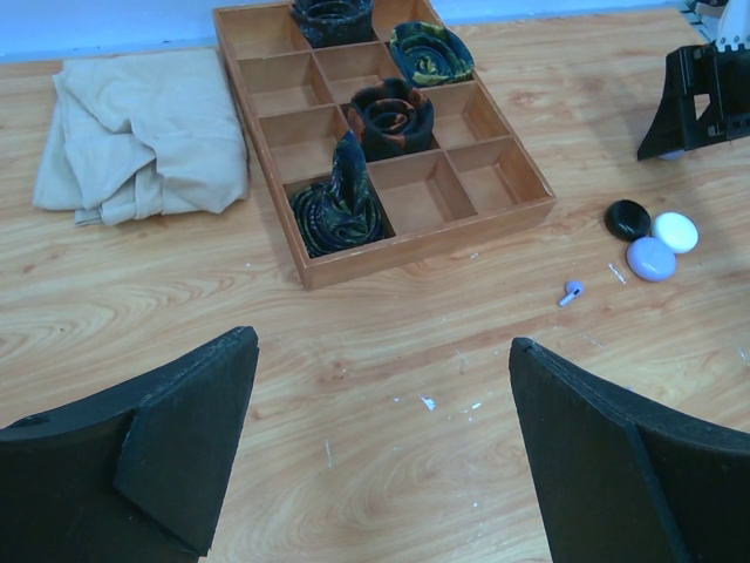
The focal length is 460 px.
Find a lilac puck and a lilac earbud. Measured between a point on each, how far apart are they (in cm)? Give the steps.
Lilac puck: at (652, 260), depth ≈ 46.9 cm
Lilac earbud: at (574, 287), depth ≈ 45.5 cm
Offset in the image plane ≈ 9.2 cm
Depth offset = 46.9 - 45.5 = 1.4 cm
Total distance = √(offset in the image plane² + depth offset²) = √(9.2² + 1.4²) = 9.3 cm
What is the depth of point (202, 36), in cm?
56.6
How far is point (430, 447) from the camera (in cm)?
37.7
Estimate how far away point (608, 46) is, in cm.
66.3
